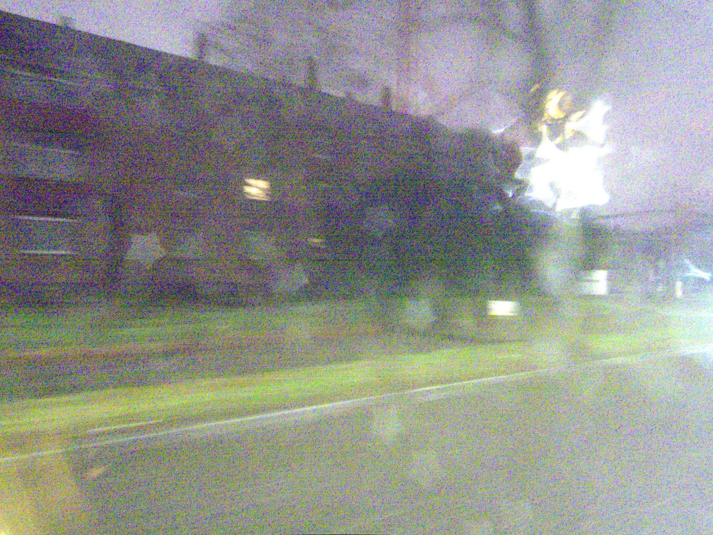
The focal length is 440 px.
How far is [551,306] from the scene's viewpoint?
326 inches

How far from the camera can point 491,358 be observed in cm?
719

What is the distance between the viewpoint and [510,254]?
598 inches

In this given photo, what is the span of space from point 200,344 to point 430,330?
17.8 feet

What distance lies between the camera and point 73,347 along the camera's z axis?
7111mm

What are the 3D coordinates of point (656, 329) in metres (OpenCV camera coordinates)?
(7.07, 1.41, 10.62)

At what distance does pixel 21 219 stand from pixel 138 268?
4.64m

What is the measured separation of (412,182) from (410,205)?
1421 millimetres

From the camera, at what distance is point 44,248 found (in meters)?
17.4

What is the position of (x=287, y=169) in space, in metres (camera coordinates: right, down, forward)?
(-2.99, -4.08, 18.98)

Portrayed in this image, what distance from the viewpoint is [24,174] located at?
53.1 ft

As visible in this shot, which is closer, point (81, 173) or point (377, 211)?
point (377, 211)

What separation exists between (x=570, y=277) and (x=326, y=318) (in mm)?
5056

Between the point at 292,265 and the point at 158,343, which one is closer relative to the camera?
the point at 158,343

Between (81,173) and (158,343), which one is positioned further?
(81,173)

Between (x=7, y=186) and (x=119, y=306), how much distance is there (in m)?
8.08

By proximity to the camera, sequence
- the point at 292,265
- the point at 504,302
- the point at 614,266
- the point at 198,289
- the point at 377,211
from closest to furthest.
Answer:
the point at 504,302, the point at 377,211, the point at 198,289, the point at 292,265, the point at 614,266

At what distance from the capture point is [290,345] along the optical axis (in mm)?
8345

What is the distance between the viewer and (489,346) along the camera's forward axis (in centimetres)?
805

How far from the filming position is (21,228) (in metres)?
17.1

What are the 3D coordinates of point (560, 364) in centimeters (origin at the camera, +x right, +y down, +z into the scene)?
(344, 158, 753)

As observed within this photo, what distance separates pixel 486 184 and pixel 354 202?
15.7 feet

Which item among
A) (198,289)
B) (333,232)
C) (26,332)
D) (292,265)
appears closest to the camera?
(26,332)
